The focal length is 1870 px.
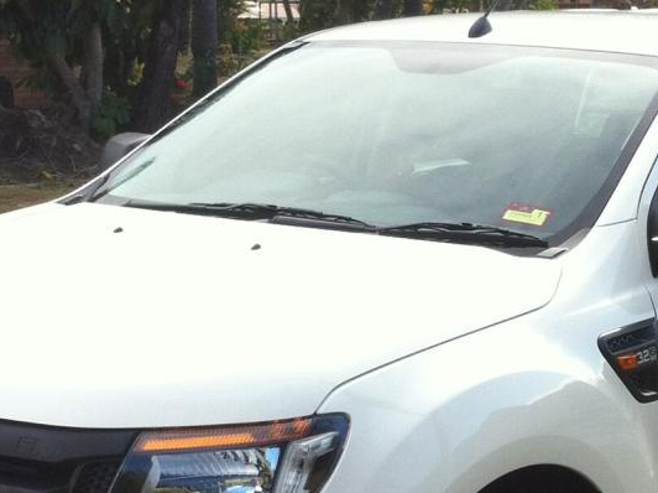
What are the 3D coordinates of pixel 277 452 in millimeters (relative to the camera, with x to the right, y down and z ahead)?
(-93, 374, 3398)

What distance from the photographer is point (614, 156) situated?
4498 mm

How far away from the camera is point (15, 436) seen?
341cm

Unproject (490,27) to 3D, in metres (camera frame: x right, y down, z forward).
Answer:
(0.46, -0.62, 5.31)

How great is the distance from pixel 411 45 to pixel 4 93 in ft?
55.3

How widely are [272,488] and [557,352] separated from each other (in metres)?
0.83

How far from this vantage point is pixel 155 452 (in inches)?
133

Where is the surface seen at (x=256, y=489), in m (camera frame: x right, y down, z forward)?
(-0.13, 0.44, 3.38)

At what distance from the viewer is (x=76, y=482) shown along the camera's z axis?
11.1 feet

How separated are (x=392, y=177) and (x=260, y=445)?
142 cm

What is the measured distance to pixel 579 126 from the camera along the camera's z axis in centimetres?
465

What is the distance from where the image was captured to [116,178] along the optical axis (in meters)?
5.24

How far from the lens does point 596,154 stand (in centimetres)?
453

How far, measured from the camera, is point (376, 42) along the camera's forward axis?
5.40 m

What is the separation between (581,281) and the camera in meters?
4.13
